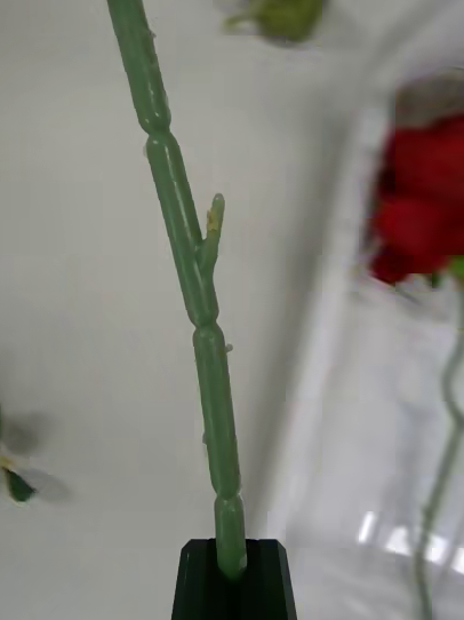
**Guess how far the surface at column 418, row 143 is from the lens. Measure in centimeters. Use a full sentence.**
The photo places the surface at column 418, row 143 at a depth of 20.6 centimetres.

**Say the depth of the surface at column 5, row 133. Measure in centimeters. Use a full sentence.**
The camera is separated from the surface at column 5, row 133 by 30.2 centimetres.

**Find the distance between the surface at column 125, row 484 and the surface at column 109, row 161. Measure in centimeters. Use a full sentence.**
The surface at column 125, row 484 and the surface at column 109, row 161 sit about 22.5 centimetres from each other.

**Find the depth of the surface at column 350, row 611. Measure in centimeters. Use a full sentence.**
The distance between the lens and the surface at column 350, row 611 is 29.4 centimetres.

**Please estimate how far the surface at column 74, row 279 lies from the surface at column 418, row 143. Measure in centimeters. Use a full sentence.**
The direct distance between the surface at column 74, row 279 and the surface at column 418, row 143 works out to 22.4 centimetres.

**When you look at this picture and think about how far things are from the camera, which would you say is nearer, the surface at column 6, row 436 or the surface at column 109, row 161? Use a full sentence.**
For the surface at column 6, row 436 versus the surface at column 109, row 161, closer to the camera is the surface at column 109, row 161.

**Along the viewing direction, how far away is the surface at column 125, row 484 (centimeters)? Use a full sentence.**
Measured from the camera, the surface at column 125, row 484 is 32.2 centimetres away.

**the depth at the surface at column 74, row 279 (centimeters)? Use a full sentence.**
The range from the camera to the surface at column 74, row 279 is 30.7 centimetres.

